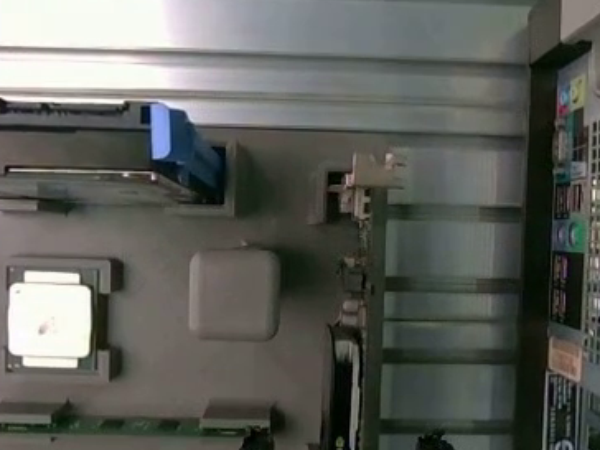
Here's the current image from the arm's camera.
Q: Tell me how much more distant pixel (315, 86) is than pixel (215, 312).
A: Approximately 14.8 centimeters
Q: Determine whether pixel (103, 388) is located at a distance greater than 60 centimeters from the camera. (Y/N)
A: N
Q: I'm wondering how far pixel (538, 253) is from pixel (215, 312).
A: Approximately 20.1 centimeters
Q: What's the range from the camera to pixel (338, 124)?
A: Approximately 35.7 centimeters
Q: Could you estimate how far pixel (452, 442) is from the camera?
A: Approximately 35.5 centimeters
